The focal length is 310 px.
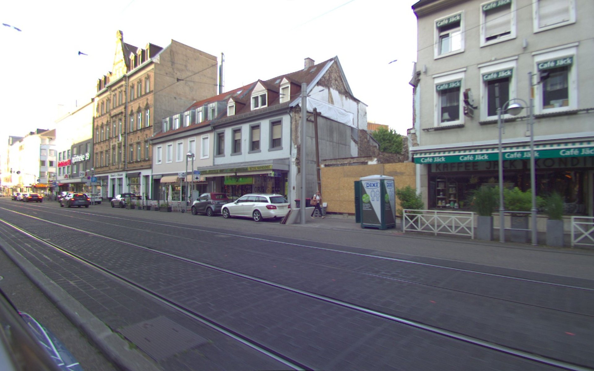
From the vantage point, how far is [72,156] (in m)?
57.5

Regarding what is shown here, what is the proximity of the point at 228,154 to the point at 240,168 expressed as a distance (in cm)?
452

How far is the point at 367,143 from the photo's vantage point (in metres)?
28.9

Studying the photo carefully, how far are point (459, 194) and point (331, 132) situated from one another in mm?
11278

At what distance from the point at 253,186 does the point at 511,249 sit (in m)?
17.7

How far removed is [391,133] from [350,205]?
22.3m

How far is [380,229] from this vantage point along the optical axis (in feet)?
43.9

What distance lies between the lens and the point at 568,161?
11761mm

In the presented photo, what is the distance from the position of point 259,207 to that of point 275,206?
0.92 meters

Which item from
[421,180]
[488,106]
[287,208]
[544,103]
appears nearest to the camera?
[544,103]

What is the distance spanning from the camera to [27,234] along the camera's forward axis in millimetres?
10325

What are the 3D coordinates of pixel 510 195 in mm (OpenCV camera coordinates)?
(7333, 361, 10388)

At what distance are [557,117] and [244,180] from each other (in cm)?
1887

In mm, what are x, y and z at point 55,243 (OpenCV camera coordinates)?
(-6505, 1576, 8486)

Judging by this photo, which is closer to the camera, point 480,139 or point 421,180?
point 480,139

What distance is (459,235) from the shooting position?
1124 centimetres

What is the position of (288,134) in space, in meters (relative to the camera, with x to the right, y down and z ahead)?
(-0.29, -3.39, 21.54)

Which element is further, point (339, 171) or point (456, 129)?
point (339, 171)

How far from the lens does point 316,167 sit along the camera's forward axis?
22.4m

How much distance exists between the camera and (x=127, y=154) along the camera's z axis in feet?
133

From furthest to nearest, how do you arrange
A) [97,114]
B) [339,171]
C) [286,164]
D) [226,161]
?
1. [97,114]
2. [226,161]
3. [286,164]
4. [339,171]

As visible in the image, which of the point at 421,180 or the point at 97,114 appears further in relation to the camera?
the point at 97,114

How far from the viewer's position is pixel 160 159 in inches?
1360
